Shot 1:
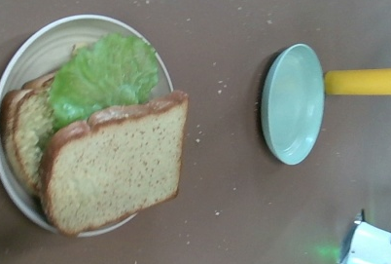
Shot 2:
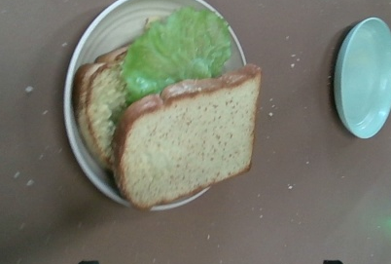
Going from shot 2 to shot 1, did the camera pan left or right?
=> right
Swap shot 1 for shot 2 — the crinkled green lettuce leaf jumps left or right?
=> right
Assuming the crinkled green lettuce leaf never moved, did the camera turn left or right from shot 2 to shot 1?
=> right
